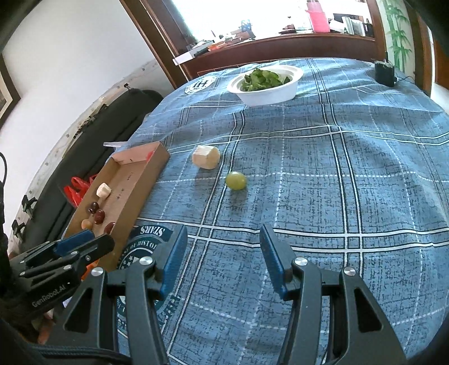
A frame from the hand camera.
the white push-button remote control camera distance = Not found
breadth of the loose green grape = 25 millimetres
pale cube pixel = (206, 156)
